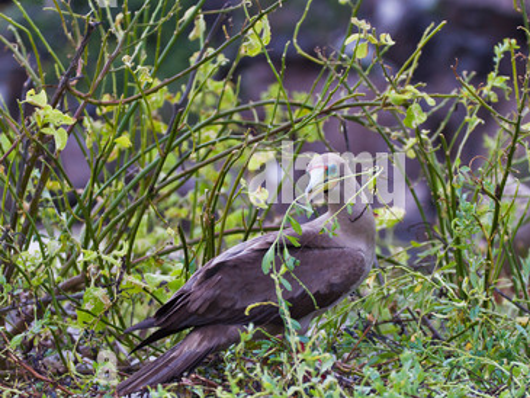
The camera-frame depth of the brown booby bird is 2.17 metres.
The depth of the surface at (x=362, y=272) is 2.23 metres.
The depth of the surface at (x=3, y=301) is 2.17 metres.
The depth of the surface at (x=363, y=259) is 2.24 metres.
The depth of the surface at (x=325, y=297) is 2.21 metres.
